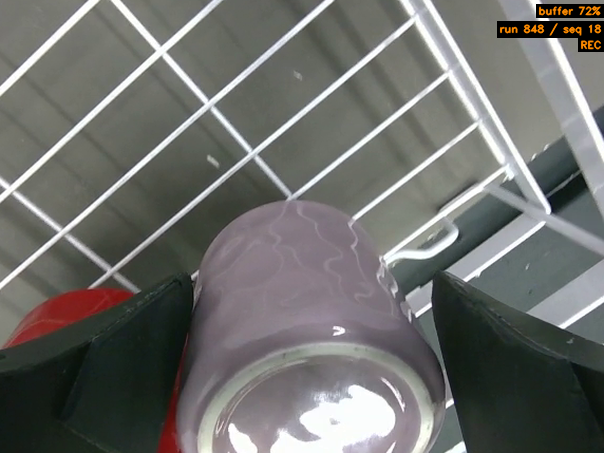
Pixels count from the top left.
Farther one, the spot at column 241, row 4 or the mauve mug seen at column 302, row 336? The spot at column 241, row 4.
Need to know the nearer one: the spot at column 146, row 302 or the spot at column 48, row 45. The spot at column 146, row 302.
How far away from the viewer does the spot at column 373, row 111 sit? 217 millimetres.
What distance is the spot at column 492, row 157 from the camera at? 235 millimetres.
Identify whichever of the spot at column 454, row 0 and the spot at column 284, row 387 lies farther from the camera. The spot at column 454, row 0.
